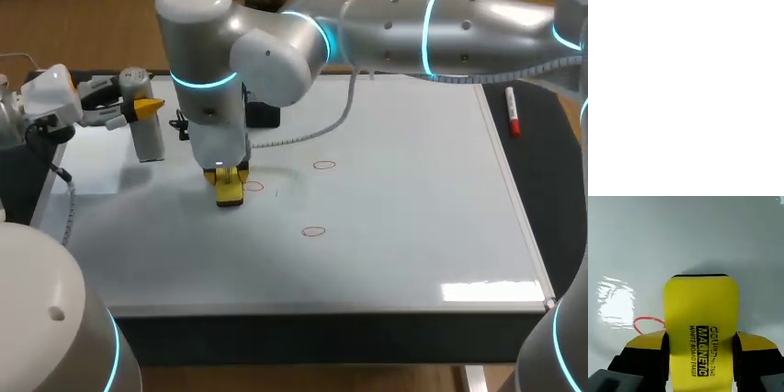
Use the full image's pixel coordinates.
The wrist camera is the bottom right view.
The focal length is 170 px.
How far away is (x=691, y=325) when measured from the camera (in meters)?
0.10

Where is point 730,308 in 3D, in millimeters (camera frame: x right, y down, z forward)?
(26, 9, 96)

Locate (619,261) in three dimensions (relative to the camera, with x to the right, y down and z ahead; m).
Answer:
(-0.062, -0.028, 0.143)

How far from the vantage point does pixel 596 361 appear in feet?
0.55

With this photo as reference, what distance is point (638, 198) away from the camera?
5.18 inches

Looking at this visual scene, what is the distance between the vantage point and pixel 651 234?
13.6cm

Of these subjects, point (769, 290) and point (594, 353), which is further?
point (594, 353)

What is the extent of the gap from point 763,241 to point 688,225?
0.07m

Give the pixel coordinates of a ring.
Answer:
(648, 322)

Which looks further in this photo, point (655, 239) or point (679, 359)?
point (655, 239)

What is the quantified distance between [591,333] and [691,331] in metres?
0.13

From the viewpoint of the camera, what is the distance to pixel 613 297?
150mm

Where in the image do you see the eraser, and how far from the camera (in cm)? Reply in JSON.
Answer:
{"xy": [699, 306], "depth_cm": 9.8}

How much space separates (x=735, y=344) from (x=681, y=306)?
4.0cm

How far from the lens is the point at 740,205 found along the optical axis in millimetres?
122

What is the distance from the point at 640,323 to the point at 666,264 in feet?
0.20

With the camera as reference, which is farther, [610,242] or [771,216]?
[610,242]

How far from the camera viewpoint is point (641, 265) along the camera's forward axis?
5.56 inches

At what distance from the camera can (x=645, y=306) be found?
0.482ft
